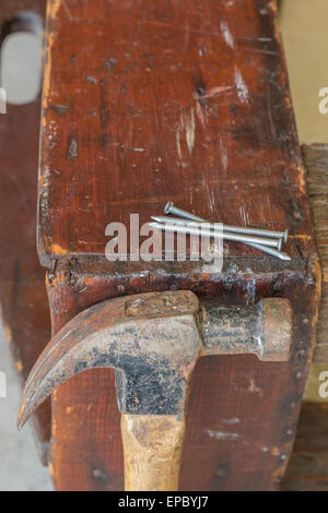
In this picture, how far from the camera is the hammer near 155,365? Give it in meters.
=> approximately 0.460 m
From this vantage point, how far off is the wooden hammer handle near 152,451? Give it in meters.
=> approximately 0.479 m
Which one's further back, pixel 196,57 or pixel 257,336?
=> pixel 196,57
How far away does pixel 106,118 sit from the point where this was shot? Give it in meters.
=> approximately 0.542 m
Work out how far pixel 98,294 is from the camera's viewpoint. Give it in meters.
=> approximately 0.480 m
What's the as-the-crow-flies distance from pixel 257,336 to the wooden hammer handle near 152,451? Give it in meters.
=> approximately 0.077 m
